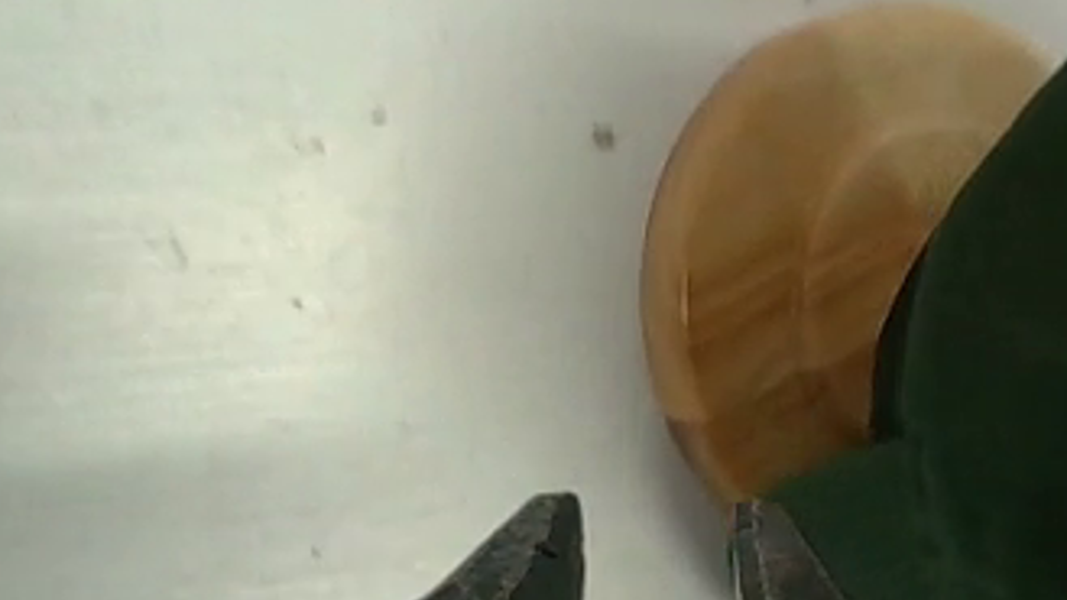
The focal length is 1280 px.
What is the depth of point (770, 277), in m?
0.31
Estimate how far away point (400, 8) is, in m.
0.29
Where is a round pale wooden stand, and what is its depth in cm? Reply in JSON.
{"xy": [792, 277], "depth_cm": 31.4}
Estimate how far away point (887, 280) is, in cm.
32.4
